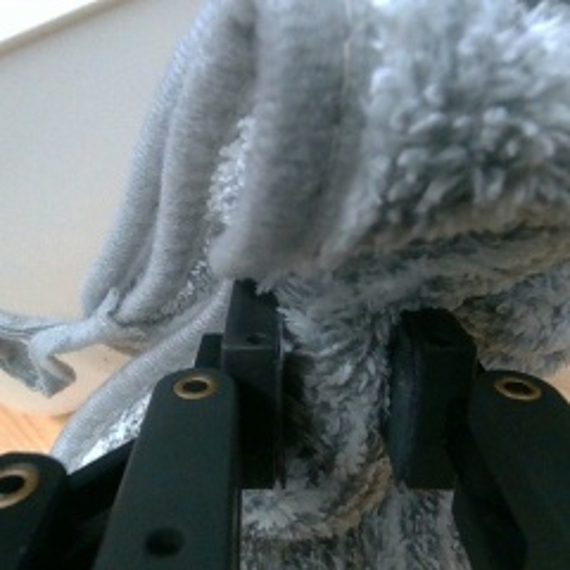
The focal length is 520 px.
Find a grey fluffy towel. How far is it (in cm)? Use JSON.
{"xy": [409, 153], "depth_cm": 6.9}
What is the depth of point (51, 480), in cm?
5.9
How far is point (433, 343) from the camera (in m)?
0.076
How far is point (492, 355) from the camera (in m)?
0.095
